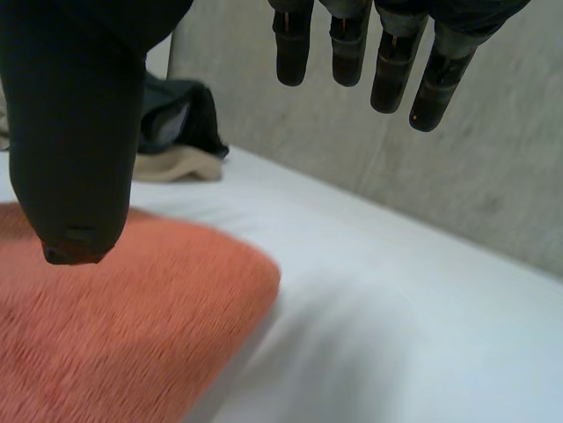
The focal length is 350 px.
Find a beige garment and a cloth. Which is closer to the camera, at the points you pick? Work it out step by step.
Beige garment: pixel (179, 162), depth: about 47.9 cm
Cloth: pixel (120, 339), depth: about 17.0 cm
Compare the depths: 17.0 < 47.9
Answer: cloth
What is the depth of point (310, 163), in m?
0.715
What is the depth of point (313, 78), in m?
0.678
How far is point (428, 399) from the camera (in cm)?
22.9
